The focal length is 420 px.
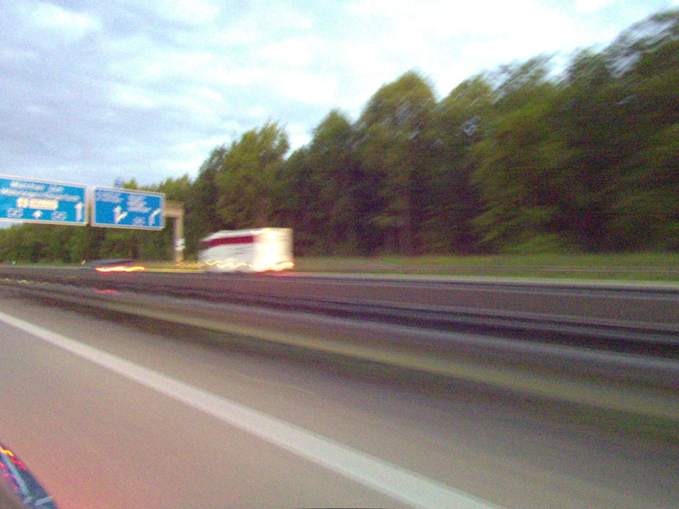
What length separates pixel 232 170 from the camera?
61485mm

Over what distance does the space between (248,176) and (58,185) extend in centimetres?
2341

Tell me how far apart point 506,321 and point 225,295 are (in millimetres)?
5975

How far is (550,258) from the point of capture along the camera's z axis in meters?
31.1

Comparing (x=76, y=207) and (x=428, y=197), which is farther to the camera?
(x=428, y=197)

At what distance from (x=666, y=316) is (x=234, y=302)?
733 centimetres

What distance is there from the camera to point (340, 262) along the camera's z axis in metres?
44.2

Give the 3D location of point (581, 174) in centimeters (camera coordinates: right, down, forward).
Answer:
(2434, -780, 4229)

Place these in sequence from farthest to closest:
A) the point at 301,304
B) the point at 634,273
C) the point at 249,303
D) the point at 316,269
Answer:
the point at 316,269
the point at 634,273
the point at 249,303
the point at 301,304

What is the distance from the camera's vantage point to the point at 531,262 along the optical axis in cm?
3102

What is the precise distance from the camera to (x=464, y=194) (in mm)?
56414

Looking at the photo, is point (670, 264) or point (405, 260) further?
point (405, 260)

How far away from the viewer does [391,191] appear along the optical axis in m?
49.1

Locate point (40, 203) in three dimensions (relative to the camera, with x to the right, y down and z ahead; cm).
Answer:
(-3102, -513, 4443)

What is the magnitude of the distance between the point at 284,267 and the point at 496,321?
1244 inches

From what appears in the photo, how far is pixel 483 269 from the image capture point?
101 feet

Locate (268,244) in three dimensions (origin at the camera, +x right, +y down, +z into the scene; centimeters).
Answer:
(-584, -84, 3523)

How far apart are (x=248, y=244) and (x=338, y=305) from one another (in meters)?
31.5

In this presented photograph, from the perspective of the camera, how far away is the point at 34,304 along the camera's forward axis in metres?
14.3

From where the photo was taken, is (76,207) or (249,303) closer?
(249,303)

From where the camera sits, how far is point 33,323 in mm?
9895

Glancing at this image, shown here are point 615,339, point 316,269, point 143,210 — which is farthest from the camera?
point 143,210

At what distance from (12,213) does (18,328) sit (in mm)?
42465
